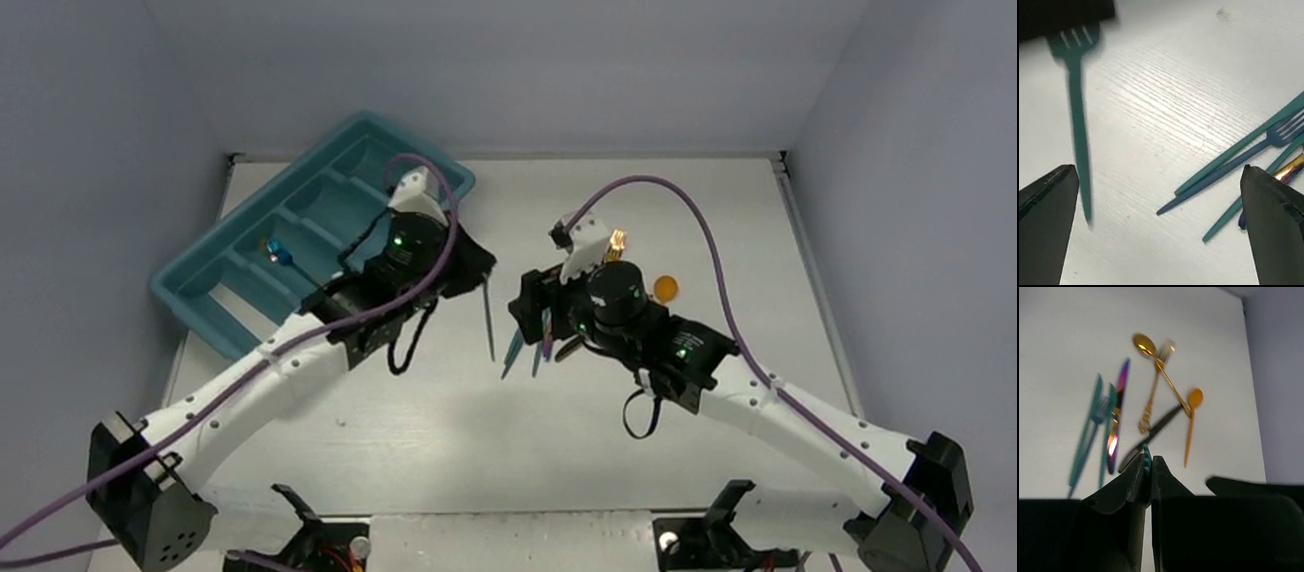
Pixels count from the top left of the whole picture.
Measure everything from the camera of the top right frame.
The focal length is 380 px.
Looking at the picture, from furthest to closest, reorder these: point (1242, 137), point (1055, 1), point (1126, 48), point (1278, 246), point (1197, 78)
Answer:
point (1126, 48) → point (1197, 78) → point (1242, 137) → point (1055, 1) → point (1278, 246)

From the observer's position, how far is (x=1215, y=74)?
1.310 ft

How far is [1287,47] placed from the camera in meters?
0.394

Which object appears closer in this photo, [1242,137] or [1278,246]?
[1278,246]

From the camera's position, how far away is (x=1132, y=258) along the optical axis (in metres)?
0.361

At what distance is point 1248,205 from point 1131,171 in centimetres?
25.3

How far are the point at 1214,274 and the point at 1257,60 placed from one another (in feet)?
0.717

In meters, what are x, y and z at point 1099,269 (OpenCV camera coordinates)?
(-0.059, 0.120, 0.363)

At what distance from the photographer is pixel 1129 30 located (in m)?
0.434

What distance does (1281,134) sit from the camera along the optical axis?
1.208 ft

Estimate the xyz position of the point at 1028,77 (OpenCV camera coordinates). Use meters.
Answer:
(-0.159, -0.077, 0.440)

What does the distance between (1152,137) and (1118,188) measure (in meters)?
0.062

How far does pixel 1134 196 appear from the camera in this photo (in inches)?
14.86

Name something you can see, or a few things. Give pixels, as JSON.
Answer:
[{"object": "fork", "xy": [1078, 117]}]

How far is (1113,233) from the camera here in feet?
1.216

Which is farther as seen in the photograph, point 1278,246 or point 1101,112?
point 1101,112

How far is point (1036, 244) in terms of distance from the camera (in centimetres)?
10.7

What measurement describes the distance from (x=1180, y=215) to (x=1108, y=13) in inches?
9.90
